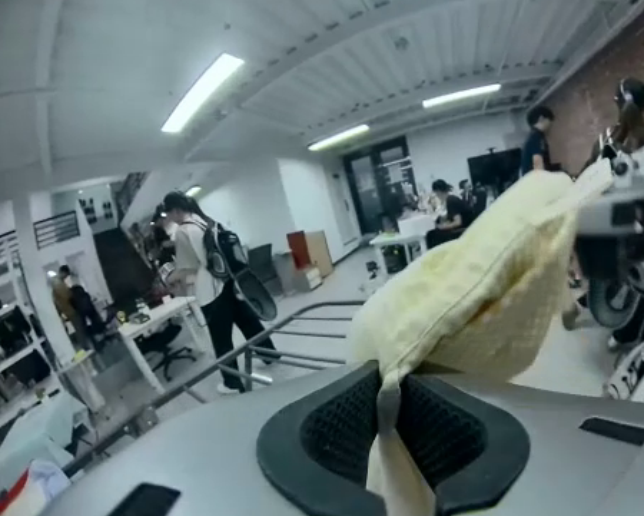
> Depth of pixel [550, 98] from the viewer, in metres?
1.861 metres.
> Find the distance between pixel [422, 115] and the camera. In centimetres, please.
347.1 centimetres.
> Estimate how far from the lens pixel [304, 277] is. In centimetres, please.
370.5 centimetres.
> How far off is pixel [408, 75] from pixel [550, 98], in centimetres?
272.7 centimetres.
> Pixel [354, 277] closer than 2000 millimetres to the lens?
No.
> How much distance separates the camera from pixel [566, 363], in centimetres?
68.3 centimetres.
